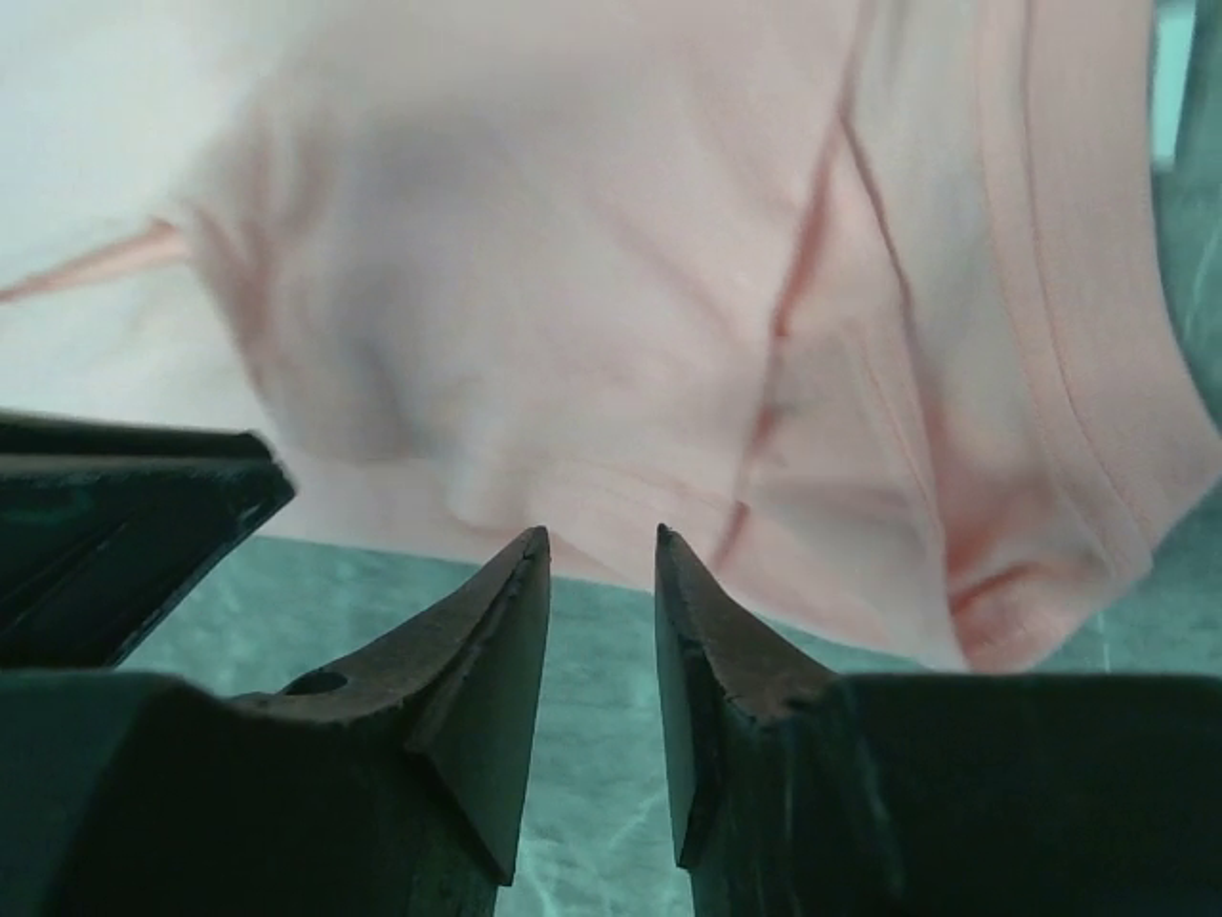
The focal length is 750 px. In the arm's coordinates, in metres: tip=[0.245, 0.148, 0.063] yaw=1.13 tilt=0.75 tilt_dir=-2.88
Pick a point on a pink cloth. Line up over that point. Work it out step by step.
Pink cloth: at (783, 281)
Going straight down, the gripper lands at: (719, 466)
Offset right in the image ≈ 0.015 m
Offset up in the image ≈ 0.048 m
Image right, in the arm's axes = (cos(yaw), sin(yaw)) = (cos(1.13), sin(1.13)) = (0.427, 0.904)
Image up, in the arm's axes = (-sin(yaw), cos(yaw)) = (-0.904, 0.427)
Move = offset right * image right + offset up * image up = 0.015 * (0.427, 0.904) + 0.048 * (-0.904, 0.427) = (-0.037, 0.034) m
Target = tip + move = (0.245, 0.148) + (-0.037, 0.034) = (0.208, 0.182) m
Distance to move = sqrt((-0.037)^2 + 0.034^2) = 0.050 m
Lined up before moving (within 0.02 m)? 0.050 >= 0.02, so no
